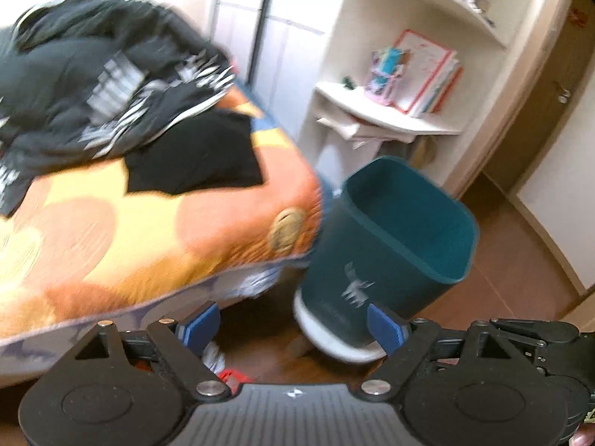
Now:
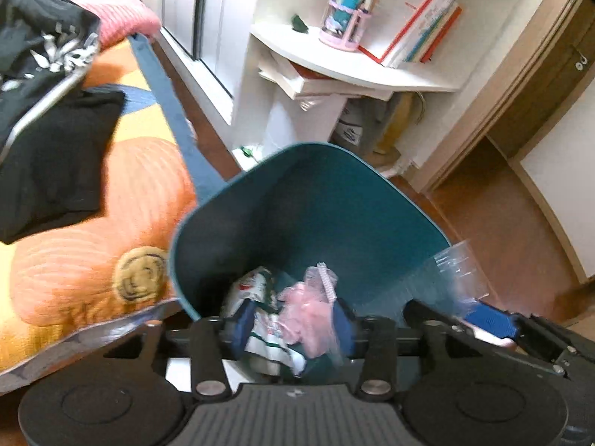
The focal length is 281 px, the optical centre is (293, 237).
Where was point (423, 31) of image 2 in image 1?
[435, 89]
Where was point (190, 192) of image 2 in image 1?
[316, 182]
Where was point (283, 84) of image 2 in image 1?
[338, 129]
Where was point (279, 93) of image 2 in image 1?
[331, 137]
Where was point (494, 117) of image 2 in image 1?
[489, 152]
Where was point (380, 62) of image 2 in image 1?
[406, 113]
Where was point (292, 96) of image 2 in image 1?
[347, 138]
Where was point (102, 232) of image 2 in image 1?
[265, 194]
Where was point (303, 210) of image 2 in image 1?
[377, 203]
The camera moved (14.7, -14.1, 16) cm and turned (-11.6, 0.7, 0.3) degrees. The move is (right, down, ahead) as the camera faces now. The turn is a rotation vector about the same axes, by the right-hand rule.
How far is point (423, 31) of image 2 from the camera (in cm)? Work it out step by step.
Same point in image 1: (435, 89)
Lens distortion: too large to triangulate
Estimated depth ≈ 44.3 cm
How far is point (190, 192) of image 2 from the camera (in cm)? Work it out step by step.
Same point in image 1: (316, 182)
Lens distortion: too large to triangulate
Estimated depth ≈ 29.1 cm
